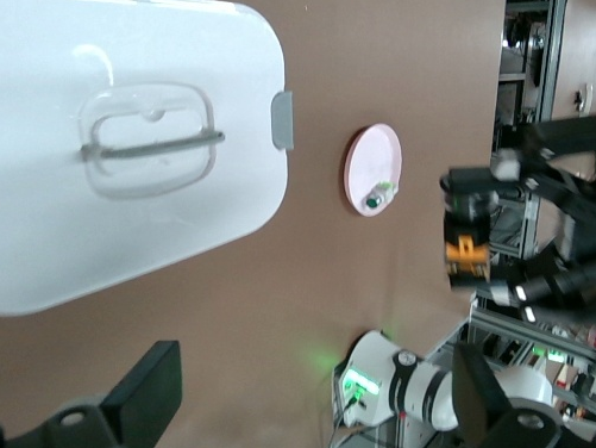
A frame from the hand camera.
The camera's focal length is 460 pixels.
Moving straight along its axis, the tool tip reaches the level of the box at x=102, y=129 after 8.2 in.
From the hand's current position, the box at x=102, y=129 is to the left.
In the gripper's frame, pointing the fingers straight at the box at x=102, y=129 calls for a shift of 7.2 in to the left and 3.7 in up.
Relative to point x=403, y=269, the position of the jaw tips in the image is lower.
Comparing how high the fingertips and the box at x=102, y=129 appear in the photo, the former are lower.
